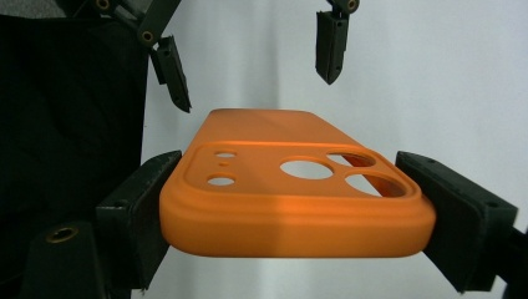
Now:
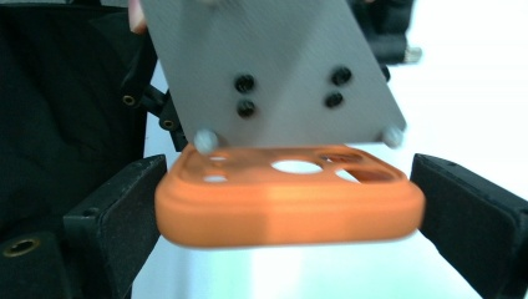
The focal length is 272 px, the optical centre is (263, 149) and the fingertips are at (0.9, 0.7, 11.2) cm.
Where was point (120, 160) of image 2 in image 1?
[117, 155]
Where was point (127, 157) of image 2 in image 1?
[123, 152]
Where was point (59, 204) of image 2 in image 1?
[56, 198]
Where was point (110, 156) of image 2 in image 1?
[107, 151]
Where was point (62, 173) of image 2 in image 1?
[60, 167]
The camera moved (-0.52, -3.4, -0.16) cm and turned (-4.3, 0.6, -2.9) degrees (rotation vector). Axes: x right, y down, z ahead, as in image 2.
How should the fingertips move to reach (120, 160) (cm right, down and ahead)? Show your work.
Match in image 1: (117, 155)
Lens distortion: small
With the camera's turn undone = (117, 155) rotated by (4.3, -0.6, 2.9) degrees = (113, 127)
Disparity in y = 127 - 160 = -33 px
Pixels from centre = 127 - 149 = -22 px
Depth = (focal length * move down - pixels from centre * move ahead) / disparity = (272 * (-3.4) - (-22) * (-0.16)) / (-33) = (-924.8 - 3.52) / (-33) = -928.32 / (-33) = 28.1 cm
Right of the camera ~ -14.9 cm
Down from the camera ~ 1.1 cm
From the fingertips = (right, down, depth) - fingertips = (-14.9, 1.1, 28.1) - (0.9, 0.7, 11.2) = (-15.8, 0.4, 16.9) cm
Would closing now pinch that exact spot? no
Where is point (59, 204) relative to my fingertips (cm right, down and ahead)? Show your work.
Match in image 1: (56, 198)
Lens distortion: small
With the camera's turn undone = (56, 198) rotated by (4.3, -0.6, 2.9) degrees = (52, 167)
Disparity in y = 167 - 204 = -37 px
Pixels from centre = 167 - 149 = 18 px
Depth = (focal length * move down - pixels from centre * move ahead) / disparity = (272 * (-3.4) - 18 * (-0.16)) / (-37) = (-924.8 - (-2.88)) / (-37) = -921.92 / (-37) = 24.9 cm
Right of the camera ~ -19.0 cm
Down from the camera ~ 5.2 cm
From the fingertips = (right, down, depth) - fingertips = (-19.0, 5.2, 24.9) - (0.9, 0.7, 11.2) = (-19.9, 4.5, 13.7) cm
Would closing now pinch that exact spot? no
